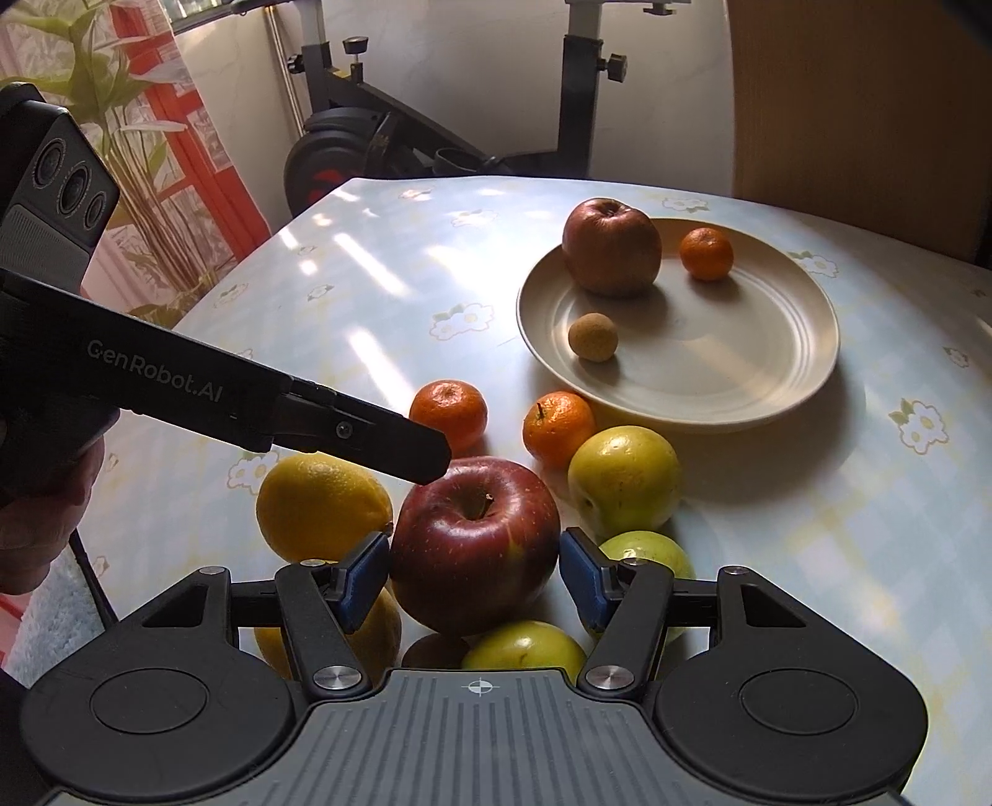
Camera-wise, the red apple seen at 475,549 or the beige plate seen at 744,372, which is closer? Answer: Closer: the red apple
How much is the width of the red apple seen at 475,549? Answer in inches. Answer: Around 2.2in across.
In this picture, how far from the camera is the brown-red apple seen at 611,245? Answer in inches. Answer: Maybe 9.7in.
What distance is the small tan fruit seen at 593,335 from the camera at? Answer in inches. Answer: 9.3in from the camera.
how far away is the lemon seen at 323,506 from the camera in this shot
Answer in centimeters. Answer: Estimated at 17.9cm.
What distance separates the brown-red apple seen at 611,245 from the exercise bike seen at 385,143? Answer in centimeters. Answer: I'd say 78.5cm.
